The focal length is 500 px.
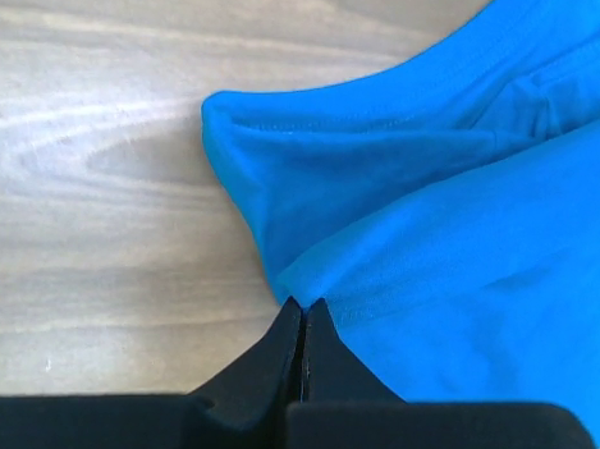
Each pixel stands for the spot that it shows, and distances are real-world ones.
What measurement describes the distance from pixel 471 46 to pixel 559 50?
4.4 centimetres

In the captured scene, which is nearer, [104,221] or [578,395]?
[104,221]

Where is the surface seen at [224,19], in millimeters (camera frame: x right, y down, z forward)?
(-28, -78, 195)

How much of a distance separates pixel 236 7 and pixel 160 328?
130mm

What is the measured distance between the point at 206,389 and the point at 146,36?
151 millimetres

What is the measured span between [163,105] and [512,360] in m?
0.197

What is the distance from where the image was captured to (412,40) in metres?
0.210

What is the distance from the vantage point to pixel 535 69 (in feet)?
0.717

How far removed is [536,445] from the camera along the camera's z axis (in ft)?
0.100

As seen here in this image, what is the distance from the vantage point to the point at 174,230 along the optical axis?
202mm

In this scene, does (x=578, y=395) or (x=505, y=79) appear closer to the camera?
(x=505, y=79)

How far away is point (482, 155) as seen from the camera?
8.33 inches

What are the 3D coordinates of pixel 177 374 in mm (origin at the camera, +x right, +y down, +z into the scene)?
(-52, 63, 210)

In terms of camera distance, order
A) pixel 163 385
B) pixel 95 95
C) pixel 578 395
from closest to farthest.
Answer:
pixel 95 95 → pixel 163 385 → pixel 578 395

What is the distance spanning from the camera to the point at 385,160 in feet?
0.677

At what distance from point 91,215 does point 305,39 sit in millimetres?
108

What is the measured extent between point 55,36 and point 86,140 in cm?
3.7

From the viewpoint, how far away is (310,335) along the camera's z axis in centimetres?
10.8

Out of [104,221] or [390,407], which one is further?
[104,221]

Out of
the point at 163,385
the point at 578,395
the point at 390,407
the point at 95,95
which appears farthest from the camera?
the point at 578,395

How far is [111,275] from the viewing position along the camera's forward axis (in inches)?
7.86

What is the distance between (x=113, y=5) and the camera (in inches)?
7.37

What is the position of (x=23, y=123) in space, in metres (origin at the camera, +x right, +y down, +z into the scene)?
(-0.099, -0.036, 0.187)
